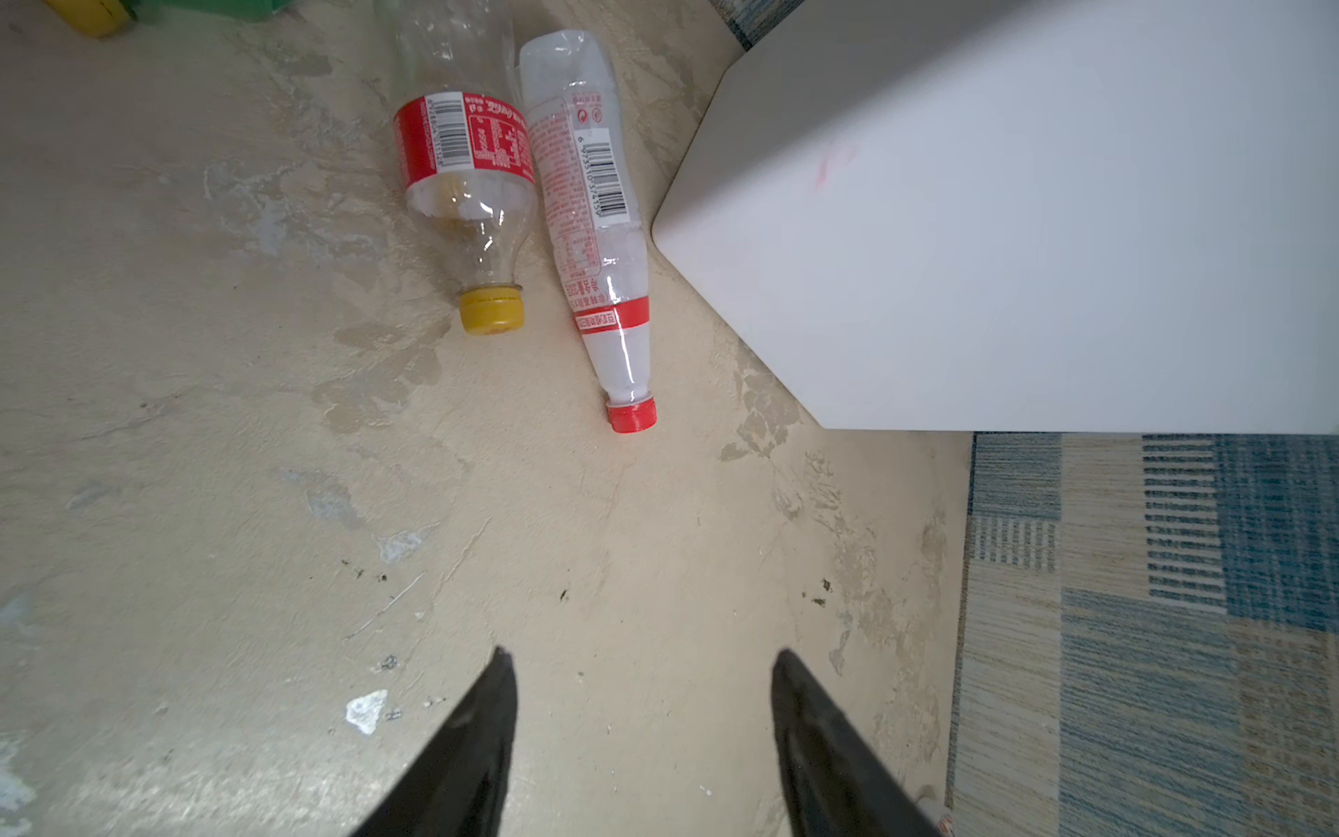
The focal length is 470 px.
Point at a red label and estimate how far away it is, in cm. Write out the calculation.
Position in the image: (457, 132)
Opposite edges: (397, 141), (527, 135)
Span in the image = √((527 - 397)² + (141 - 135)²) = 130 px
Actual span ≈ 5.6 cm
Depth = focal length · actual span / span in the image = 470 · 5.6 / 130 = 20.2 cm
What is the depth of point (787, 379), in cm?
40.7
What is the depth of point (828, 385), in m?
0.386
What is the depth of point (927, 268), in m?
0.253
